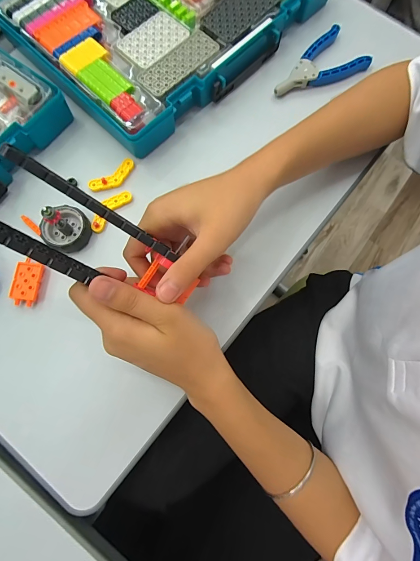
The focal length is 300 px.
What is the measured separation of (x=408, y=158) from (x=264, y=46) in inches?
8.93

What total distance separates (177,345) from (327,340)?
0.794 feet

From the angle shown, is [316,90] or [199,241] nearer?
[199,241]

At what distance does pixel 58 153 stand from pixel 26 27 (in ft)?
0.480

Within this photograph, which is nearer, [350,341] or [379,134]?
[379,134]

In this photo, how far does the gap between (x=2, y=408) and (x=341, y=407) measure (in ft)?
1.176

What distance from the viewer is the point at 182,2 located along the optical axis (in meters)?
0.362

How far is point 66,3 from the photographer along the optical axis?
35.4 cm

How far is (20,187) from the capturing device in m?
0.346

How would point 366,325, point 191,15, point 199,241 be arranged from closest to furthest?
1. point 199,241
2. point 366,325
3. point 191,15

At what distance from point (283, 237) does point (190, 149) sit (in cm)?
15.5

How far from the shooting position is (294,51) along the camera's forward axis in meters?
0.397

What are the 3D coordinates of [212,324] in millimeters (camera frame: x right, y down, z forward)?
(2, 46, 316)

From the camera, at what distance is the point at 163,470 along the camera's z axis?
0.311 m

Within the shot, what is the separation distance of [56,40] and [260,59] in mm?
242

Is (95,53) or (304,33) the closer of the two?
(95,53)

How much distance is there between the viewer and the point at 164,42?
34.6 centimetres

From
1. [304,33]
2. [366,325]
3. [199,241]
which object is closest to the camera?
[199,241]

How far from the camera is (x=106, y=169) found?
1.159 feet

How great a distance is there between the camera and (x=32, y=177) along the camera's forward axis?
0.344 metres

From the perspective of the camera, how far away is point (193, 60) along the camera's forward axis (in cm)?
34.2

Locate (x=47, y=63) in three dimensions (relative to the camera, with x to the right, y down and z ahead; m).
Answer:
(-0.186, -0.247, 0.341)

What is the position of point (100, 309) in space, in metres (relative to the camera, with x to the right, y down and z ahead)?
(-0.079, 0.021, 0.215)
